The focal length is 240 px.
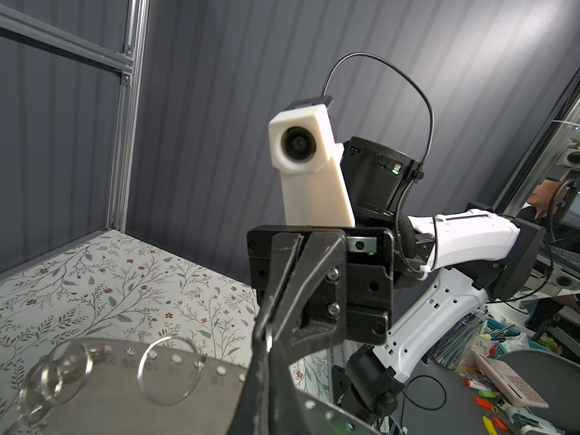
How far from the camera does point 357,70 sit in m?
0.60

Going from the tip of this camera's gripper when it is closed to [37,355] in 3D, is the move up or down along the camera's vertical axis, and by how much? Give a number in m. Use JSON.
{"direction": "down", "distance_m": 0.162}

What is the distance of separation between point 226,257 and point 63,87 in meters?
0.56

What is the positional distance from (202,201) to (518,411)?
3.201ft

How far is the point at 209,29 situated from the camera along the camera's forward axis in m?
0.60

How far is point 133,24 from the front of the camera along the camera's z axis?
1.912ft

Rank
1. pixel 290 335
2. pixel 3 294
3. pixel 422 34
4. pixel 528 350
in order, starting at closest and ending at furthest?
pixel 290 335, pixel 3 294, pixel 422 34, pixel 528 350

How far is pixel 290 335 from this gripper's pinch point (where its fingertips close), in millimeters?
22

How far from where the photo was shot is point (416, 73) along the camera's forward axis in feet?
1.96

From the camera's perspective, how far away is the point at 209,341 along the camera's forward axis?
513 mm

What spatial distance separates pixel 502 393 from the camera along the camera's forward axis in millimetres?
696

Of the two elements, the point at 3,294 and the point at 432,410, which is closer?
the point at 3,294

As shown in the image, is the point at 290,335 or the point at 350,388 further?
the point at 350,388

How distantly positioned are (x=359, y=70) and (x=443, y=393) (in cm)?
77.1

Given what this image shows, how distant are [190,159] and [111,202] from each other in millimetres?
300

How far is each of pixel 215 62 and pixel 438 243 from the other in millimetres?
631

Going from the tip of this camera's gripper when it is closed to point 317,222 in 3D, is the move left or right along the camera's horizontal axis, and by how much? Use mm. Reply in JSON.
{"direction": "right", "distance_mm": 29}

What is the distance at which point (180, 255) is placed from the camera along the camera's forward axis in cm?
79.4

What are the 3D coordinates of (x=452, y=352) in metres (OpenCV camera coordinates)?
(0.453, 0.356, 0.735)

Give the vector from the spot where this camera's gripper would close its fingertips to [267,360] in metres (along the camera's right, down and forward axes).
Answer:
(0.002, -0.006, -0.012)

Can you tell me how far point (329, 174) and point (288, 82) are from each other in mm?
546

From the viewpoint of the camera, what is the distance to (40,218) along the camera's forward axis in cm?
52.1

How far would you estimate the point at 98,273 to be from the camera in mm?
551

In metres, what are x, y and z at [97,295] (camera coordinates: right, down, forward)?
(-0.429, 0.161, 0.501)

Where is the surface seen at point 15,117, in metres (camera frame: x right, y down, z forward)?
(-0.519, -0.177, 0.412)

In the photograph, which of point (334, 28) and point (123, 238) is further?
point (123, 238)

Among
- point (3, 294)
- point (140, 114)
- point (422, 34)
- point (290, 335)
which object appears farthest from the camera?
point (140, 114)
